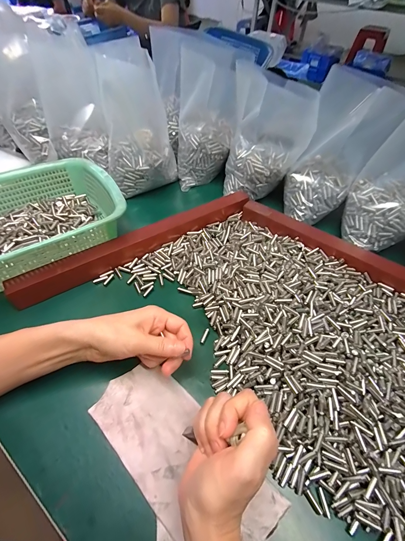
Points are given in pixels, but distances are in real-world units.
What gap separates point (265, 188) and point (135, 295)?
310 millimetres

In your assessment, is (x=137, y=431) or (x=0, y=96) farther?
(x=0, y=96)

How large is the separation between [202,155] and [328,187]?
0.240 metres

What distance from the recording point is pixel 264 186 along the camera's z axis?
48.7 centimetres

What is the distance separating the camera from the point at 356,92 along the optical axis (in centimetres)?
36.3

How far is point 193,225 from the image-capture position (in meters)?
0.450

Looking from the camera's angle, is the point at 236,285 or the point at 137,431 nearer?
the point at 137,431

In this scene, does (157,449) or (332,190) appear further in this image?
(332,190)

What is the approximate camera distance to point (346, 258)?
399mm

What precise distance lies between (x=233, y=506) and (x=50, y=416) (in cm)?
21.4

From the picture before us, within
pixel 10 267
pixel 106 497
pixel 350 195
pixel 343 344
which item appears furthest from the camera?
pixel 350 195

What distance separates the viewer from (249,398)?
0.208 m

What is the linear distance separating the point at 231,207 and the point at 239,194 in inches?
1.22

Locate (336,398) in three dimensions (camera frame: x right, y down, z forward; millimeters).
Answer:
(138, 132, 270)

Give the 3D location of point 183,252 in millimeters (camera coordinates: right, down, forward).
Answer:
(-29, -28, 412)

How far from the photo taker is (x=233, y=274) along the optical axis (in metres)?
0.365

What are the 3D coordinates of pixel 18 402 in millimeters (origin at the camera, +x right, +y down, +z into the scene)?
(-202, 145, 287)

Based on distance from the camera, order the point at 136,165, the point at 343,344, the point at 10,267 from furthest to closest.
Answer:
1. the point at 136,165
2. the point at 10,267
3. the point at 343,344

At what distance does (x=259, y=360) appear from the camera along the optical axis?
29.3 centimetres

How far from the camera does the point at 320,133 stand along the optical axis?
414 millimetres

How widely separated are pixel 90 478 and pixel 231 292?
9.61 inches

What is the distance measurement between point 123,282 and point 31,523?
364mm

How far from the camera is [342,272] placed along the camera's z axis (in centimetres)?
39.1
